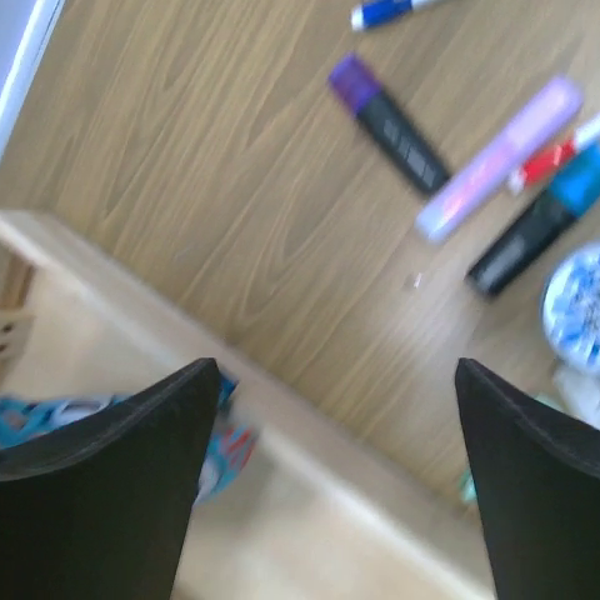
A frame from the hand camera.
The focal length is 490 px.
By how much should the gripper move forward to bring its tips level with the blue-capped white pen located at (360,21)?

Roughly 26.5 centimeters.

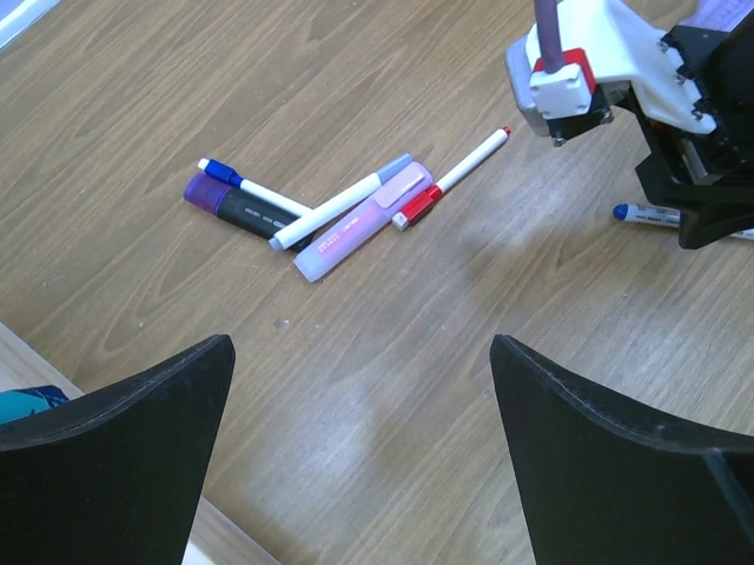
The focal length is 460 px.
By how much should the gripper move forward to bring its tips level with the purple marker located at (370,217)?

Roughly 17.0 centimeters.

